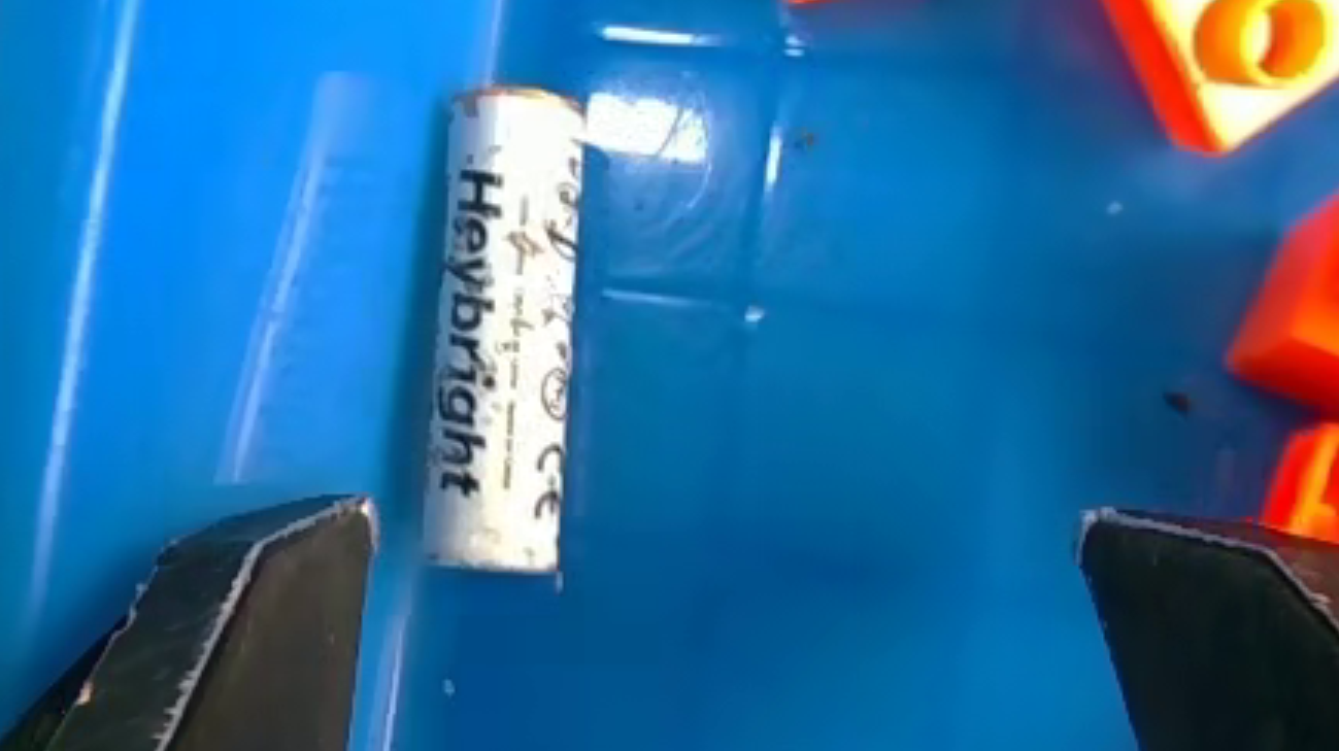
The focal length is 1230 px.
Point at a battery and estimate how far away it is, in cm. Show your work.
Location: (508, 332)
Opposite edges: (489, 571), (521, 90)
Size in the image = √((521 - 489)² + (571 - 90)²) = 482 px
Physical size ≈ 5.1 cm
Distance from the camera = focal length · physical size / size in the image = 1230 · 5.1 / 482 = 13.0 cm
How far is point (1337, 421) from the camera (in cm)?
12.8
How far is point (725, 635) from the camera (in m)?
0.132
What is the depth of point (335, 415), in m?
0.114
